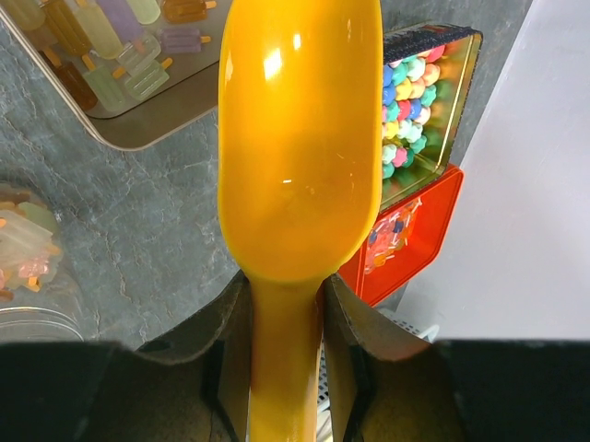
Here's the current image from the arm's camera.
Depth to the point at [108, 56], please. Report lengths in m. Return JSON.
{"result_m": 0.210}

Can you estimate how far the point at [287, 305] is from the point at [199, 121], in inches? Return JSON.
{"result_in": 7.8}

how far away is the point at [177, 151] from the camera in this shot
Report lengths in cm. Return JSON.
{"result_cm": 27.4}

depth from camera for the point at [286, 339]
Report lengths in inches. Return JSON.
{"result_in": 4.8}

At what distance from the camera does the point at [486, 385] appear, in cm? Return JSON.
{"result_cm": 3.1}

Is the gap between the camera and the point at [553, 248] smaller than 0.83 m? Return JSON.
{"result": true}

